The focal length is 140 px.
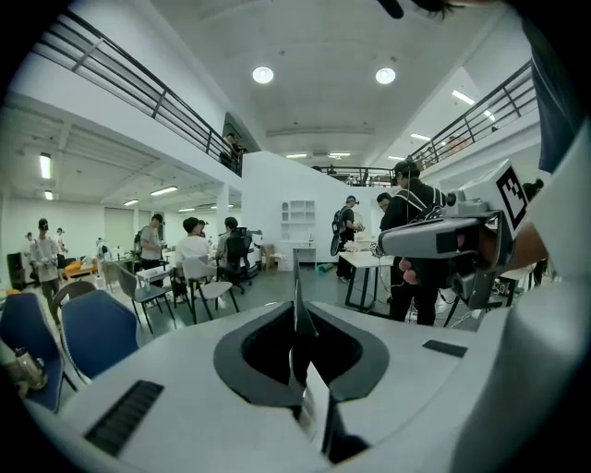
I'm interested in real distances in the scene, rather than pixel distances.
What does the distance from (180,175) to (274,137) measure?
549.5 cm

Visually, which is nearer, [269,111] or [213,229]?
[269,111]

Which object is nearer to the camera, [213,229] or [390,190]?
[390,190]

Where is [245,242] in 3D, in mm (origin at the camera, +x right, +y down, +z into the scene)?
(-981, 179, 2634)

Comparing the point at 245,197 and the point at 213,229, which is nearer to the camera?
the point at 245,197

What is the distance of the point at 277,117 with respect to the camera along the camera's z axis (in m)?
5.26

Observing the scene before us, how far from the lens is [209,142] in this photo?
300.7 centimetres

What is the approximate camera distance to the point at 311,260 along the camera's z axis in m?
4.42

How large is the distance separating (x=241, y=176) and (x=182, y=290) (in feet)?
13.64

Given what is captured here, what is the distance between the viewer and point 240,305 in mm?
2033

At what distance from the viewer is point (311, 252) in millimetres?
4395

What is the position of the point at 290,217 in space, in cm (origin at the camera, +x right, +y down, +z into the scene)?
(-15.4, -50.2, 438.0)

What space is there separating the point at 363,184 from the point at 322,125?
3.53 meters

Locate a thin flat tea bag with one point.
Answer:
(314, 400)

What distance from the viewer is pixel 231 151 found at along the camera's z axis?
168.46 inches

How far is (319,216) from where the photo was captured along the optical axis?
14.440 feet

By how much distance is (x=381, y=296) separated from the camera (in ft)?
6.68

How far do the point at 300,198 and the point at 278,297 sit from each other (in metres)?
3.11
